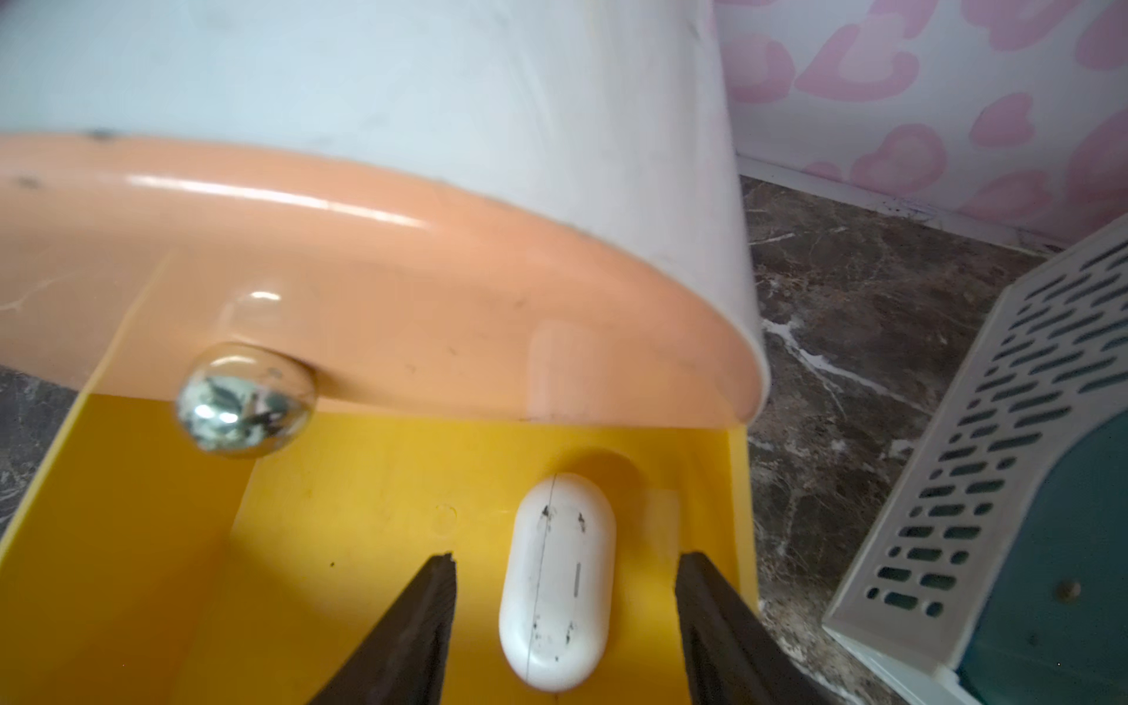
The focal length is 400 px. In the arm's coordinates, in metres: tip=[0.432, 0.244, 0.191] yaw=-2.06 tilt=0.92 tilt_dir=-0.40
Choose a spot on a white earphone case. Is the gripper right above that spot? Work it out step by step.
White earphone case: pixel (556, 580)
Where the gripper would land: (577, 571)
Error right in the picture ≈ -0.008 m
Error up in the picture ≈ -0.003 m
Picture right, in the arm's axes = (cos(yaw), sin(yaw)) = (cos(-2.06), sin(-2.06)) = (-0.470, -0.883)
Picture up, in the arm's axes = (-sin(yaw), cos(yaw)) = (0.883, -0.470)
Move = error right × picture right + error up × picture up = -0.008 × (-0.470, -0.883) + (-0.003) × (0.883, -0.470) = (0.001, 0.008) m
New position = tip + move = (0.432, 0.244) + (0.001, 0.008) = (0.433, 0.252) m
Distance to move = √(0.001² + 0.008²) = 0.008 m
Lined up (within 0.02 m)? 0.008 < 0.02, so yes
